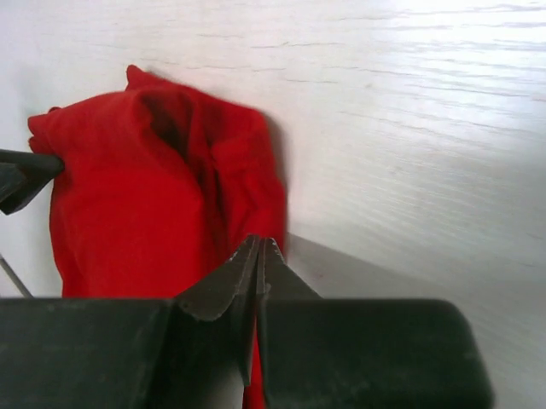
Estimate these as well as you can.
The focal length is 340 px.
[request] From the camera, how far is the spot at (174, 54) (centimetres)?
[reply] I'd say 18.6 cm.
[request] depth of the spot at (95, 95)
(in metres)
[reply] 0.258 m or so.
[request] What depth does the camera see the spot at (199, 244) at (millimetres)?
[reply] It's about 169 mm away.
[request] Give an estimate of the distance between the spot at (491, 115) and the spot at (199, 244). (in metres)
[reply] They're about 0.133 m apart.
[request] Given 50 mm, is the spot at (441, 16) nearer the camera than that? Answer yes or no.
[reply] no
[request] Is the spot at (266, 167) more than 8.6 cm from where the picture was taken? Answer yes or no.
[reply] yes
